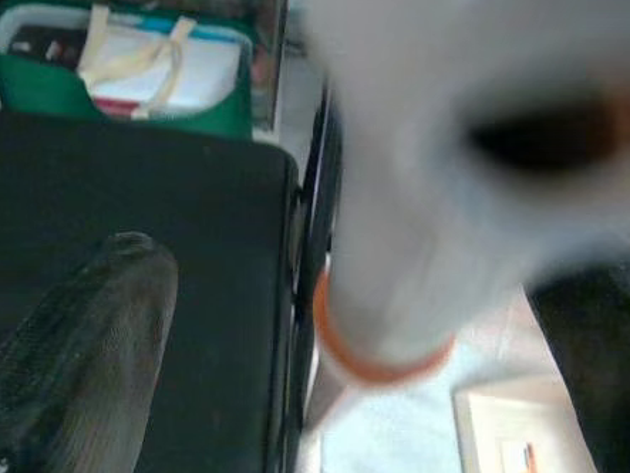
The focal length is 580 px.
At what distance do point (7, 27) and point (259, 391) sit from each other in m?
0.73

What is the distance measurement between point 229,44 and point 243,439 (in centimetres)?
67.9

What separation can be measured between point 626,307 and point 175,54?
85.8 centimetres

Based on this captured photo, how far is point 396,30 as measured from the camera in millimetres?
71

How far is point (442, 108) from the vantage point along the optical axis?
70mm

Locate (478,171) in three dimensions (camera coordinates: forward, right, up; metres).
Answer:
(0.067, 0.019, 0.008)

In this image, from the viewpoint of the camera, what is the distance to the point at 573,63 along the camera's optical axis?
0.07 m

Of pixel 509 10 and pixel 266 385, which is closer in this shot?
pixel 509 10

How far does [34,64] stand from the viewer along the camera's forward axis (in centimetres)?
75.6

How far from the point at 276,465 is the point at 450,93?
32.0 cm

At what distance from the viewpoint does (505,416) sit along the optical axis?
81.6cm

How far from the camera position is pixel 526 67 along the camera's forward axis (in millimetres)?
70

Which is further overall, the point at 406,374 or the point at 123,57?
the point at 123,57

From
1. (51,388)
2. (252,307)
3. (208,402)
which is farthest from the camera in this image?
(252,307)

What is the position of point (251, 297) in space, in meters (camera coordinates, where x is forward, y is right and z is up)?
(0.421, -0.046, -0.044)

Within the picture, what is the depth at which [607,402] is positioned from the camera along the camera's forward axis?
7.6 centimetres

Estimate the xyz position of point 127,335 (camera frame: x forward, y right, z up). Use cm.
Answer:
(7.9, -2.5, -1.3)

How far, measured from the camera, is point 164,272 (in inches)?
3.79

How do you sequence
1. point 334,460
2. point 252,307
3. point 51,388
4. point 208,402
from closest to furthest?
1. point 51,388
2. point 208,402
3. point 252,307
4. point 334,460

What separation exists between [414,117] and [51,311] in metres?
0.05

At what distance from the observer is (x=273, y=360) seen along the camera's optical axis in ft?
1.28
